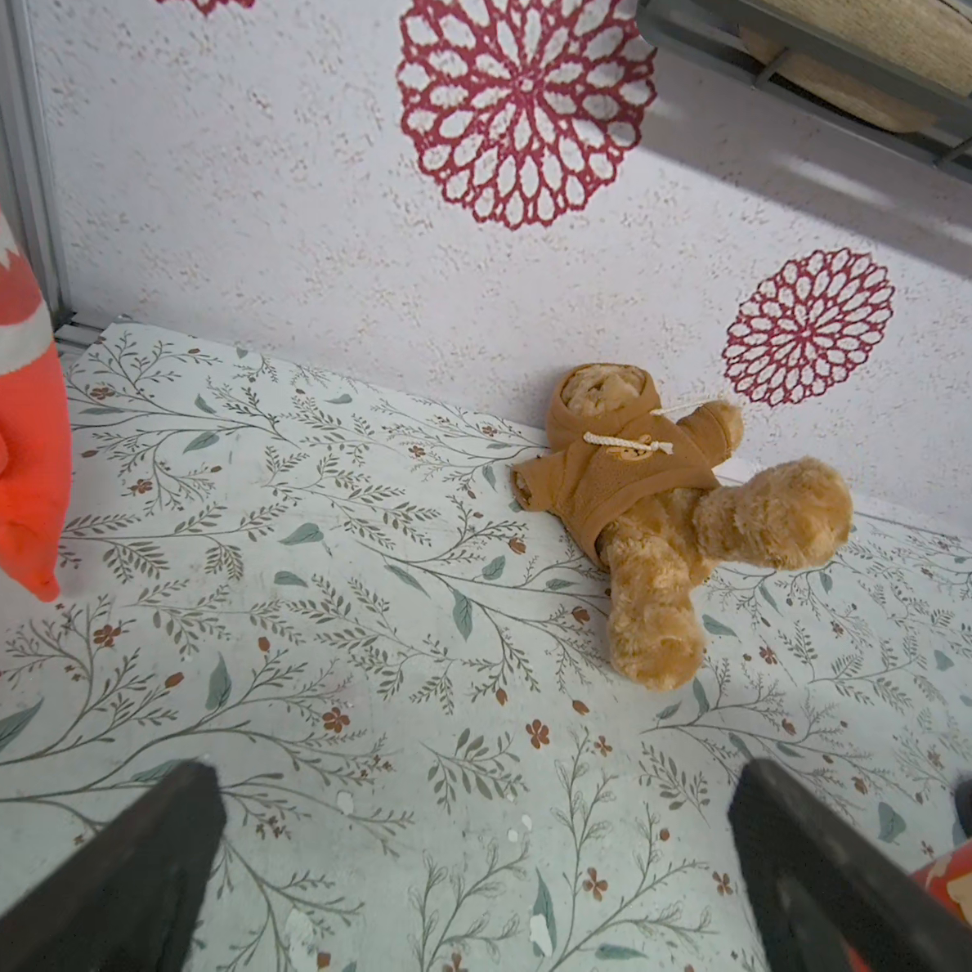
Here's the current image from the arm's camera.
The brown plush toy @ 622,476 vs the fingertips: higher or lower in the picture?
higher
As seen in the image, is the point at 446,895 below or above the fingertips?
below
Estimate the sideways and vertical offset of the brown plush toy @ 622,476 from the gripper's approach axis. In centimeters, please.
11 cm to the right, 11 cm down
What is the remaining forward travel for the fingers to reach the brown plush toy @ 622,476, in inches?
roughly 13 in
